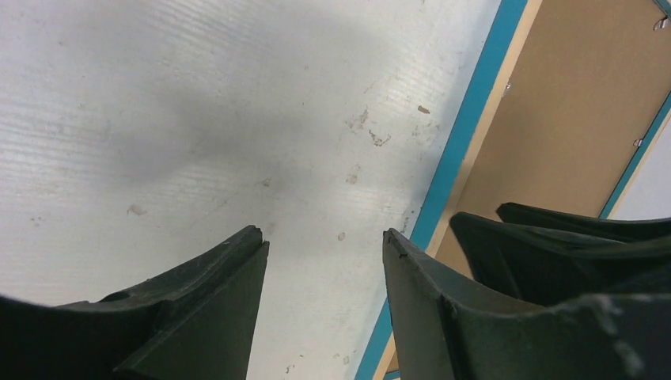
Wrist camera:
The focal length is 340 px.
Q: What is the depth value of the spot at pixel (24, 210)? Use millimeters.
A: 156 millimeters
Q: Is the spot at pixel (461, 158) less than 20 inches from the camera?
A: yes
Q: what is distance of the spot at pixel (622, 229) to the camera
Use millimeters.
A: 212 millimeters
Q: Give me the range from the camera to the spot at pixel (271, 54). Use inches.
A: 7.1 inches
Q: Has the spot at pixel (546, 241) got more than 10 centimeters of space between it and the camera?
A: yes
